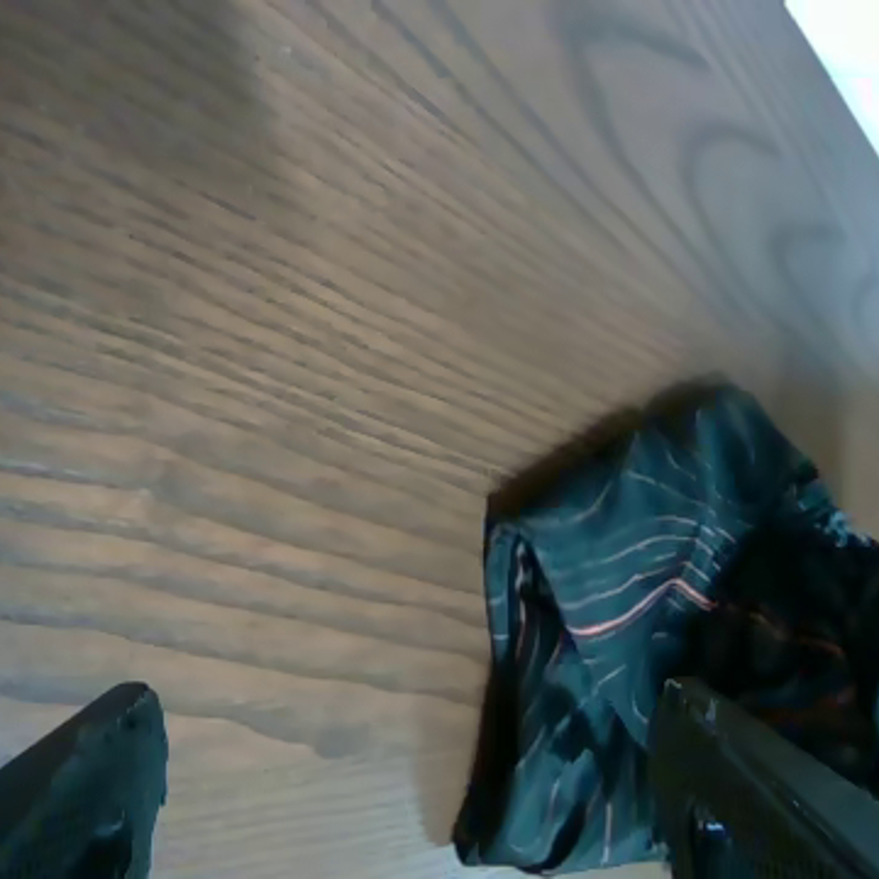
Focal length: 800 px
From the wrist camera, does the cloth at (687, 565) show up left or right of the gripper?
right

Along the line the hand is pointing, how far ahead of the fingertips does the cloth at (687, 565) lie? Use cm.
around 20.7 cm

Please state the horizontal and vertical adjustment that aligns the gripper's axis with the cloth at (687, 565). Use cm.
right by 11.8 cm, then down by 12.2 cm

